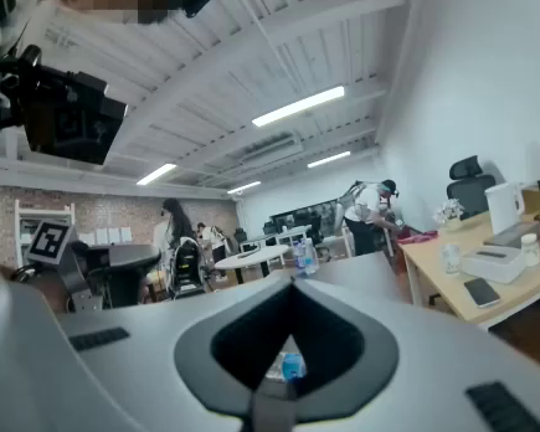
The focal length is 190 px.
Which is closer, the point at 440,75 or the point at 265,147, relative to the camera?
the point at 440,75

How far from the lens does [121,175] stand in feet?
13.069

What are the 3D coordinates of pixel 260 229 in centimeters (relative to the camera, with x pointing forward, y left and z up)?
(527.8, 27.8, -36.6)

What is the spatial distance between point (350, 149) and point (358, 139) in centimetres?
34.1

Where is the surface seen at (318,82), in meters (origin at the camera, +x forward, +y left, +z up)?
(2.424, -0.726, 2.098)

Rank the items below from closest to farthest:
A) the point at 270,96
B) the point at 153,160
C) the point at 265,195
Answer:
the point at 270,96 < the point at 153,160 < the point at 265,195

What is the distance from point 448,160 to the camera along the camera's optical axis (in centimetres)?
153.0

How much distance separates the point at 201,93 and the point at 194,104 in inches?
10.67

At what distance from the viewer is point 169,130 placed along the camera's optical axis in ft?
9.756

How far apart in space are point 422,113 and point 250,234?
4804 mm

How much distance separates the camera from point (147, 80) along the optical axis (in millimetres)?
1739

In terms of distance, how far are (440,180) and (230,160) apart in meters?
4.479

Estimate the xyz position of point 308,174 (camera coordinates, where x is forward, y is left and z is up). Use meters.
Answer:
(4.756, -1.005, 1.086)

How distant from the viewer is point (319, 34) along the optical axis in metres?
1.510

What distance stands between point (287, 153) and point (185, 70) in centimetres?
289.5

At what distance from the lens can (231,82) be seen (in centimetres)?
216.2

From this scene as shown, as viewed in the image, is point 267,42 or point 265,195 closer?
point 267,42

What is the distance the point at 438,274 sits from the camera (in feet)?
1.829

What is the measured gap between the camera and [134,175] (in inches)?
169.27

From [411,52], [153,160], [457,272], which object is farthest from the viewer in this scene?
[153,160]

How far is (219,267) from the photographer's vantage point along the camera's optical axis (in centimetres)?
234.2

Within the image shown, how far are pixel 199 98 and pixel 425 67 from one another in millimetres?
2964

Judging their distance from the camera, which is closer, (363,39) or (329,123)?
(363,39)
